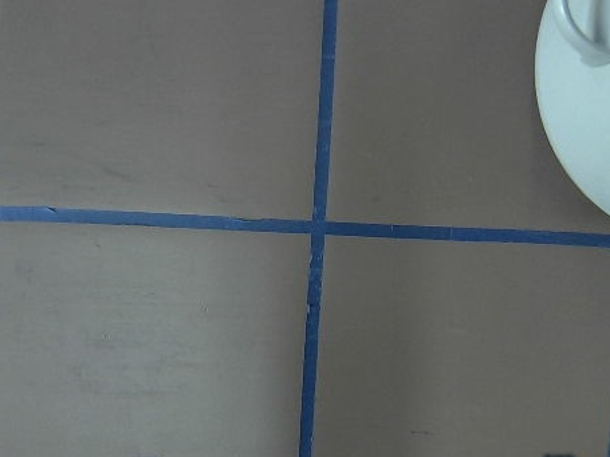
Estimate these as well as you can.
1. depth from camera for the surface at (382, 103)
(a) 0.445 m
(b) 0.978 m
a
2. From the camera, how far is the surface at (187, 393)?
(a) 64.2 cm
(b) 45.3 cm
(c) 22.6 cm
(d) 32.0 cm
b
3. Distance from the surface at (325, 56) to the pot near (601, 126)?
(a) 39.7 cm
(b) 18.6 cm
b
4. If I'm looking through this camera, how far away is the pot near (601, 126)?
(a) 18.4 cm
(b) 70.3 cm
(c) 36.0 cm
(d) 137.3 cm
c
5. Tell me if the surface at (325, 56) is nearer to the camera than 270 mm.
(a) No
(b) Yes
a
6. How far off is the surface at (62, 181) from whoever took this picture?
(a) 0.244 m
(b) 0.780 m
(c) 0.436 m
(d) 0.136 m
c
